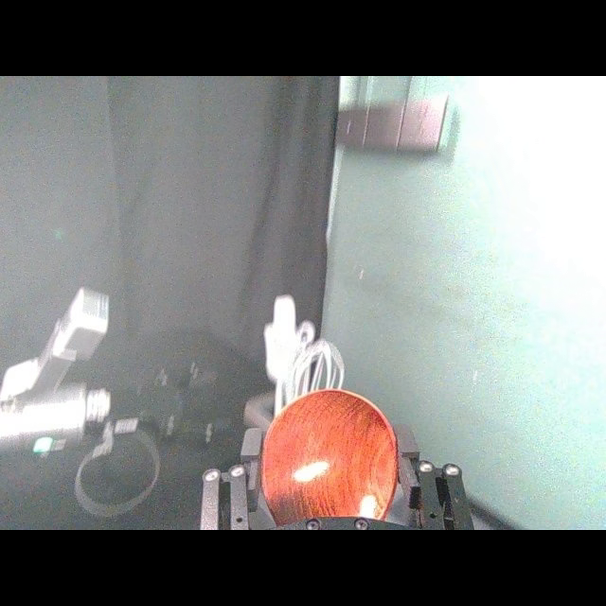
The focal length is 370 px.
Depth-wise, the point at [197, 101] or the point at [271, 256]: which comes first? Going with the point at [197, 101].
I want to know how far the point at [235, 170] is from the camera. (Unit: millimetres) Somewhere near 834 millimeters.
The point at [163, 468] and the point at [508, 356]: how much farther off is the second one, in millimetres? Roughly 237 millimeters.
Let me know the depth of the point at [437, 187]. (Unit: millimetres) Looks like 769 millimeters.
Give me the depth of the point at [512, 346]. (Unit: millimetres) It's 712 millimeters away.
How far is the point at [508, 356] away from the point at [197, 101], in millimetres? They're about 796 millimeters apart.
